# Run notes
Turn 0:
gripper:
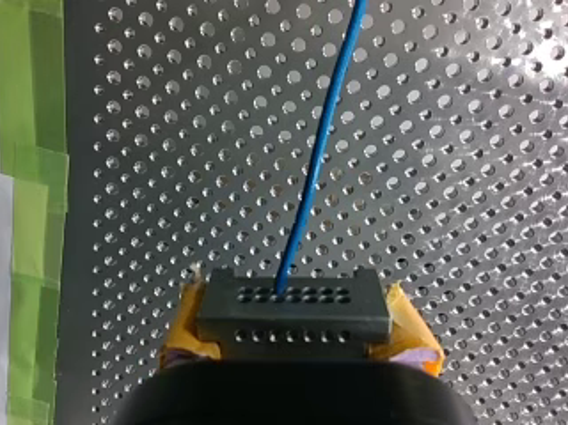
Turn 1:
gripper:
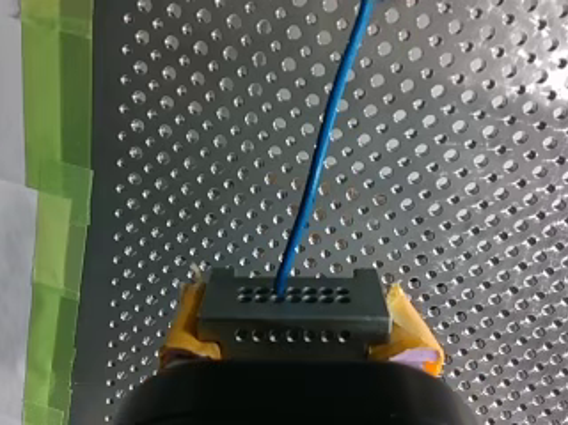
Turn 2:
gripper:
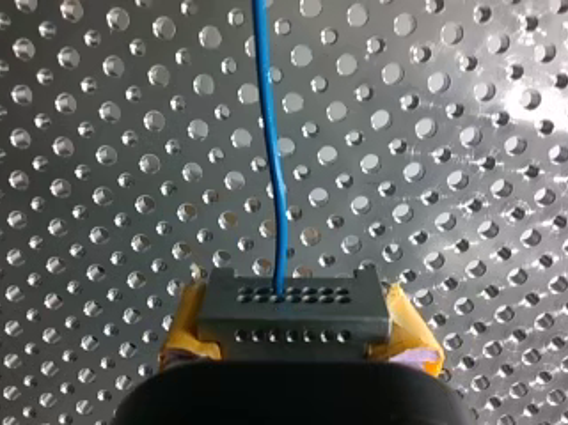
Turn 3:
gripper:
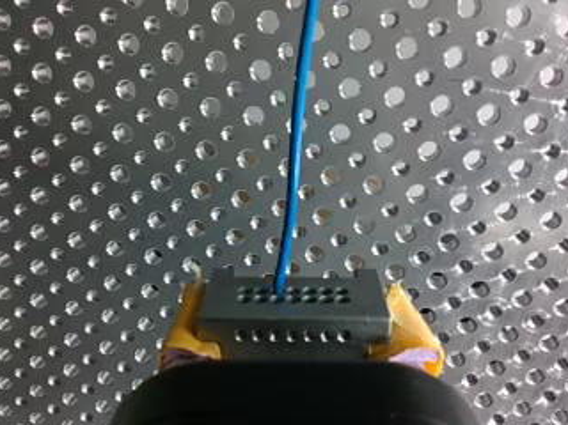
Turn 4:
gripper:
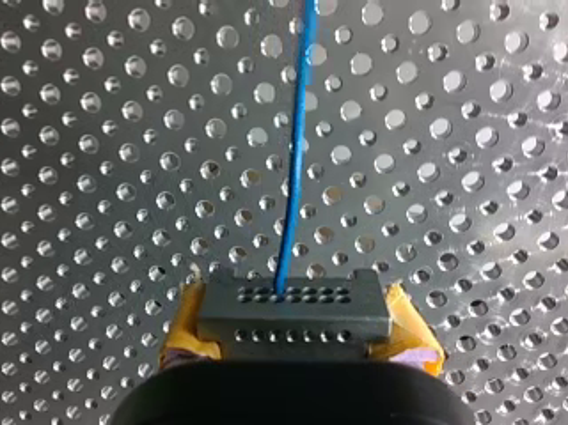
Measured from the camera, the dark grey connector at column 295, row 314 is 11.6 cm away.
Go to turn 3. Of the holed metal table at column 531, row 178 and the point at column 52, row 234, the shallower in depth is the holed metal table at column 531, row 178.
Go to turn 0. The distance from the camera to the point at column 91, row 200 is 40.0 cm.
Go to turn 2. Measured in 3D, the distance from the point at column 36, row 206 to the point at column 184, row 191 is 7.2 cm.
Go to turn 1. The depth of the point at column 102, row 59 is 37.2 cm.
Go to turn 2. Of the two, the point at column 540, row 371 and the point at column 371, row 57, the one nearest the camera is the point at column 371, row 57.
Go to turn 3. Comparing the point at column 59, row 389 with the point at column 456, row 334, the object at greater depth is the point at column 59, row 389.
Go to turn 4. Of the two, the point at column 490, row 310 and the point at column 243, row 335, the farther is the point at column 490, row 310.
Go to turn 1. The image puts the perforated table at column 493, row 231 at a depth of 38.2 cm.
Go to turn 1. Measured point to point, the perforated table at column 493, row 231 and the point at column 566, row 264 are 6.0 cm apart.
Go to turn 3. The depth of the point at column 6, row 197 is 27.2 cm.
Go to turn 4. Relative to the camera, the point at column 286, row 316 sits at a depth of 11.5 cm.
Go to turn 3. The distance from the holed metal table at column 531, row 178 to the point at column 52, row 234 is 23.3 cm.
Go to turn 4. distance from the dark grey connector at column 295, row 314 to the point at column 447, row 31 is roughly 16.2 cm
